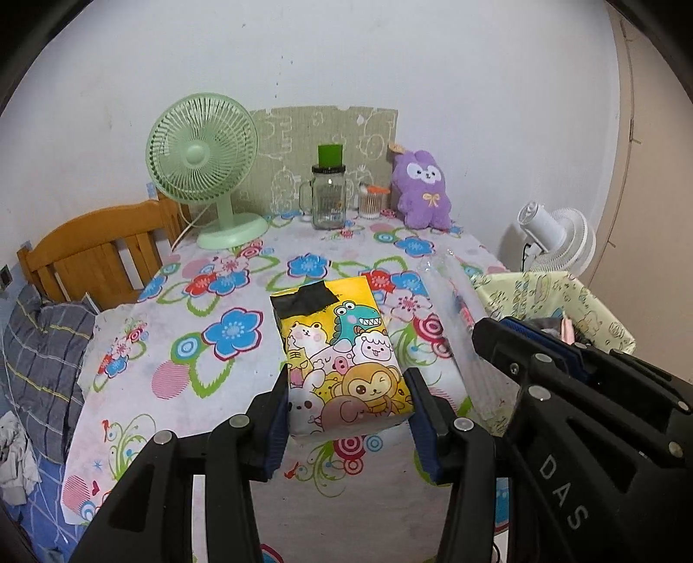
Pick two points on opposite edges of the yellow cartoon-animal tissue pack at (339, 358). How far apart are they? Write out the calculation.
True span ≈ 4.5 cm
Edge pixels: (287, 366), (393, 351)
Apparent span = √((393 - 287)² + (366 - 351)²) = 107 px
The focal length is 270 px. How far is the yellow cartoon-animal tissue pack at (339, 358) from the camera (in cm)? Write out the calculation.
Depth = focal length · true span / apparent span = 270 · 4.5 / 107 = 11.4 cm
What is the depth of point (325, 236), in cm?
55.6
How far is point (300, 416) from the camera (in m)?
0.092
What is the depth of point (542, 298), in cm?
29.2
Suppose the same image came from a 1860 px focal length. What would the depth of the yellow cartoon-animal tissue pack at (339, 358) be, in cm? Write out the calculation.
Depth = focal length · true span / apparent span = 1860 · 4.5 / 107 = 78.2 cm
